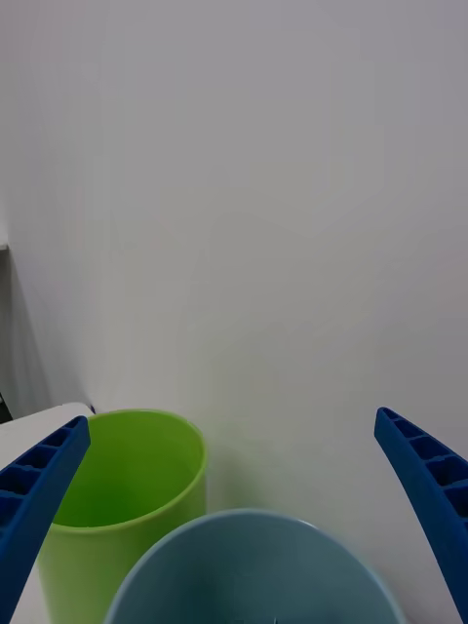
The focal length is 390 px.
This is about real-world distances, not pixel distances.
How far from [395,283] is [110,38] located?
0.513 m

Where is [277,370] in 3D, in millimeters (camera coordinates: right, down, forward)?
(48, 56, 392)

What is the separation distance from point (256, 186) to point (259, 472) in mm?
319

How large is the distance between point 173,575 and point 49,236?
819 mm

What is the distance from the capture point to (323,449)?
0.367m

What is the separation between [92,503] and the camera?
0.419m

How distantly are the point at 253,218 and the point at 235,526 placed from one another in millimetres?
268

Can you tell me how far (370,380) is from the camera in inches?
12.31

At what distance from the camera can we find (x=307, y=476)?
1.282 ft

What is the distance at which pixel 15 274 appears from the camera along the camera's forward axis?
121.4cm

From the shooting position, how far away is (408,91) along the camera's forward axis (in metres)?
0.246

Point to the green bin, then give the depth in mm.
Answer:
[126,497], 439 mm

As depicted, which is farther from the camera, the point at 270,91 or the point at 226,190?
the point at 226,190

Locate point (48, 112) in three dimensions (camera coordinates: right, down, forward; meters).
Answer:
(-0.361, -0.402, 0.752)

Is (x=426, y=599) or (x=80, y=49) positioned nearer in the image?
(x=426, y=599)

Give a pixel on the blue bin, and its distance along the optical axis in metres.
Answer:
(253, 570), 0.283 metres

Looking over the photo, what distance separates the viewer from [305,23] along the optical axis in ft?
0.957

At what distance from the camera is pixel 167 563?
25.6cm

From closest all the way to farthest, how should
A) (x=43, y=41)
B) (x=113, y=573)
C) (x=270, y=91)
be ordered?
1. (x=113, y=573)
2. (x=270, y=91)
3. (x=43, y=41)
